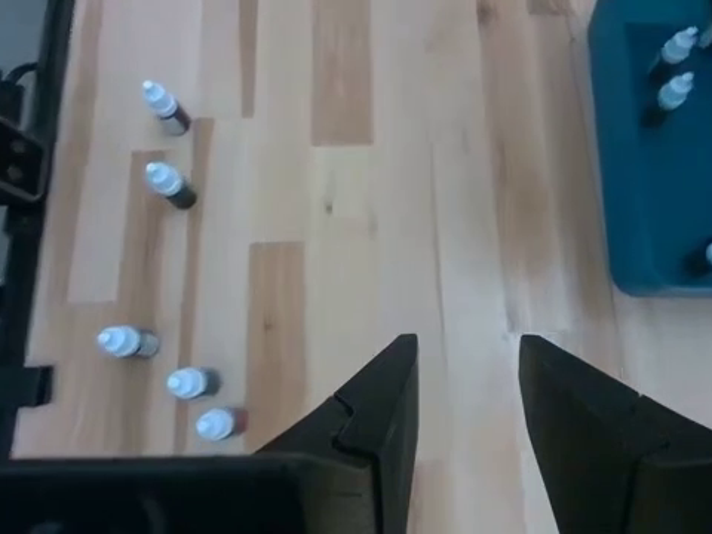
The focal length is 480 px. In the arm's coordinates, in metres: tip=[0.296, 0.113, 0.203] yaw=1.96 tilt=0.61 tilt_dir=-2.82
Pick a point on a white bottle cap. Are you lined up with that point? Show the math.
White bottle cap: at (215, 424)
Going straight down, the gripper lands at: (421, 378)
Gap right in the image ≈ -0.119 m
Gap up in the image ≈ -0.028 m
Image right, in the arm's axes = (cos(yaw), sin(yaw)) = (cos(1.96), sin(1.96)) = (-0.379, 0.925)
Image up, in the arm's axes = (-sin(yaw), cos(yaw)) = (-0.925, -0.379)
Move = gap right · image right + gap up · image up = -0.119 · (-0.379, 0.925) + (-0.028) · (-0.925, -0.379) = (0.071, -0.099) m
Target = tip + move = (0.296, 0.113) + (0.071, -0.099) = (0.367, 0.014) m
Distance to move = √(0.071² + (-0.099)²) = 0.122 m
Lined up (within 0.02 m)? 0.122 ≥ 0.02, so no
